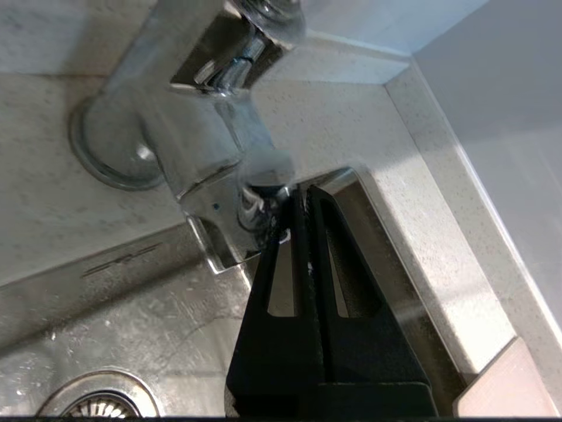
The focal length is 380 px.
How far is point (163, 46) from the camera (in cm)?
15.2
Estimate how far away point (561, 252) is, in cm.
47.1
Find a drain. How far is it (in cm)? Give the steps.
Pixel: (105, 394)
Edge pixels: (55, 392), (151, 395)
Span in the image = sqrt((151 - 55)^2 + (395 - 392)^2) = 96 px
Real span: about 8.6 cm
Depth = focal length * real span / span in the image = 380 * 8.6 / 96 = 34.0 cm
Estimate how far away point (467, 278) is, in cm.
44.9
